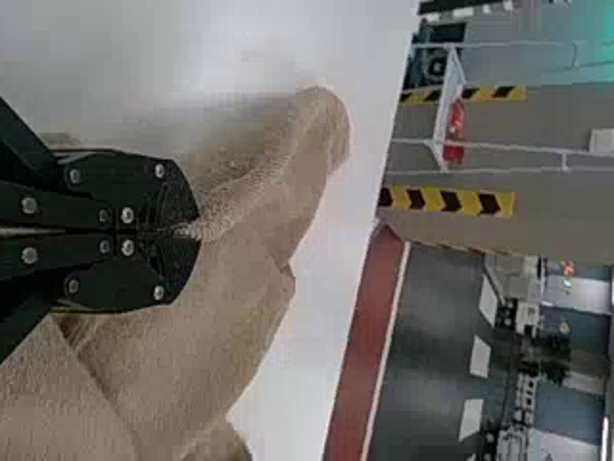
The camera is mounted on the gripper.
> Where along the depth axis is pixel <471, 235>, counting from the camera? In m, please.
About 2.442m.
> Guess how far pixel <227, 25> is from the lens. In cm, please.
About 32.7cm.
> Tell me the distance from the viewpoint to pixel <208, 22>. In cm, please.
About 31.2cm.
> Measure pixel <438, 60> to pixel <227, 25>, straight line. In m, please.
About 2.425m.
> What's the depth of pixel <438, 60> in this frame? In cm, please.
About 243.0cm.
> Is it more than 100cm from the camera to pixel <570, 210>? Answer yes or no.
Yes.
